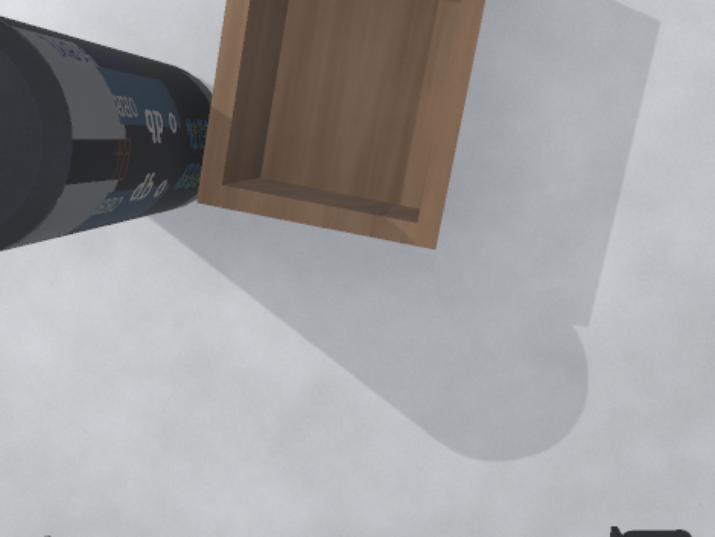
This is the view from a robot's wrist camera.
Distance of the can located at (40, 133) from the lens in centimetres?
=> Roughly 17.1 cm.
Let me know the depth of the bin located at (347, 69). Report lengths in centimetres.
=> Roughly 29.1 cm.
Estimate the distance that separates the can located at (40, 133) and the bin located at (347, 69). Report lengths in centimetres.
=> Roughly 14.2 cm.
Work out how far the spot at (472, 259) is from the camera's viewpoint. Report lengths in centimetres.
=> Roughly 30.0 cm.
Give me the range from the camera to the spot at (543, 417). Report lengths in centimetres.
=> Roughly 30.6 cm.
So how far is the spot at (353, 260) from the spot at (399, 443) in centimetres?
=> Roughly 7.3 cm.
